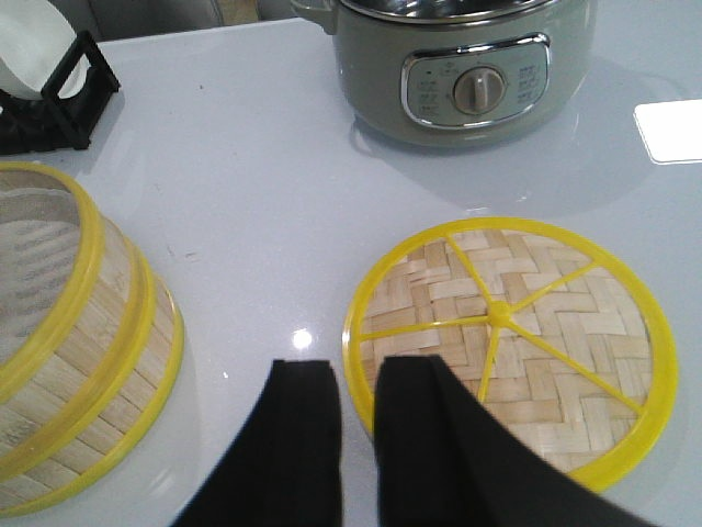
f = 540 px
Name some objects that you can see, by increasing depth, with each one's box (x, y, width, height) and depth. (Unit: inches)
bamboo steamer basket: [0, 162, 183, 355]; 13.1 in
round woven bamboo lid: [343, 218, 334, 273]; 13.9 in
white plate: [0, 0, 88, 100]; 24.1 in
black dish rack: [0, 31, 120, 124]; 24.3 in

